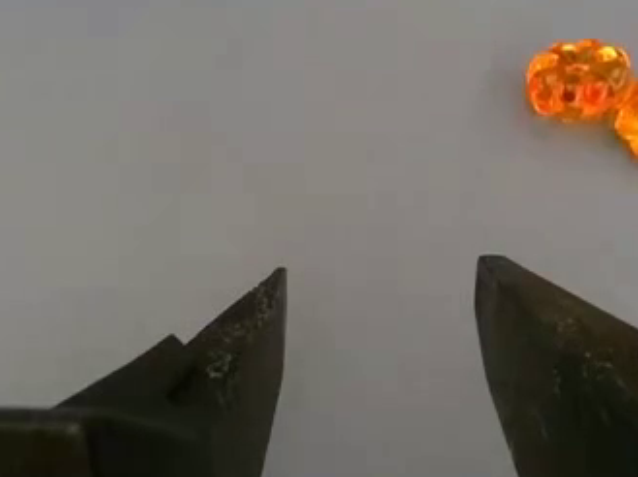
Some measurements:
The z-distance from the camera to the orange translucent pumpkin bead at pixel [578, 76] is 16 cm.
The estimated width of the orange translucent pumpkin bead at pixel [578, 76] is 3 cm.
